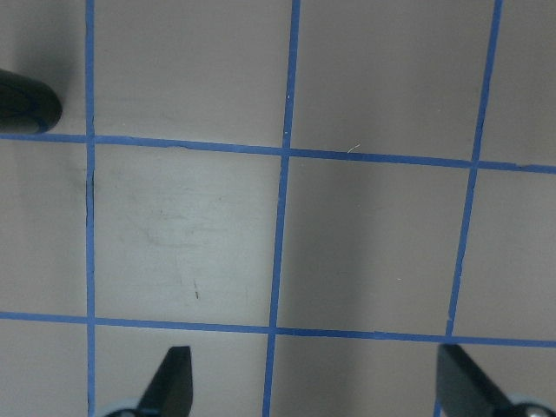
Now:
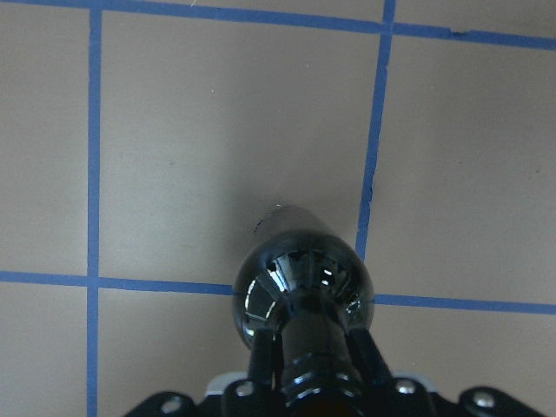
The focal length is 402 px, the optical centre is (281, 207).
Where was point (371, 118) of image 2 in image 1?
[462, 221]
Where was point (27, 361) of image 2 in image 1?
[222, 385]
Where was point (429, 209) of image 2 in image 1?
[500, 280]
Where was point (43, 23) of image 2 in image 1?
[250, 164]
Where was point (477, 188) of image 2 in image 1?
[532, 266]
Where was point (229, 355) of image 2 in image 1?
[361, 379]
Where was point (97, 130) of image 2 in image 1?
[281, 232]
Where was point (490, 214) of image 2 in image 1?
[540, 282]
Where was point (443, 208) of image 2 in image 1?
[509, 279]
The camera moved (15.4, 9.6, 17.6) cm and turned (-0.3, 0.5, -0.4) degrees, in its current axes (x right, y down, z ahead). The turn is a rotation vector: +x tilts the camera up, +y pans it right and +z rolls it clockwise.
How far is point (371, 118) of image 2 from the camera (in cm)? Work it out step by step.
Same point in image 1: (462, 221)
Lens distortion: small
With the camera's turn undone = (462, 221) rotated by (0.3, -0.5, 0.4) degrees = (458, 220)
Disparity in y = 220 - 118 = 102 px
Pixels from centre = 220 - 207 = 13 px
Depth = (focal length * move down - pixels from centre * move ahead) / disparity = (402 * 9.6 - 13 * 17.6) / 102 = (3859.2 - 228.8) / 102 = 3630.4 / 102 = 35.6 cm
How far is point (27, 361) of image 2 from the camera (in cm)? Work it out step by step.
Same point in image 1: (222, 385)
Lens distortion: small
With the camera's turn undone = (222, 385) rotated by (0.3, -0.5, 0.4) degrees = (217, 382)
Disparity in x = 217 - 27 = 190 px
Pixels from centre = 217 - 281 = -64 px
Depth = (focal length * move right - pixels from centre * move ahead) / disparity = (402 * 15.4 - (-64) * 17.6) / 190 = (6190.8 - (-1126.4)) / 190 = 7317.2 / 190 = 38.5 cm
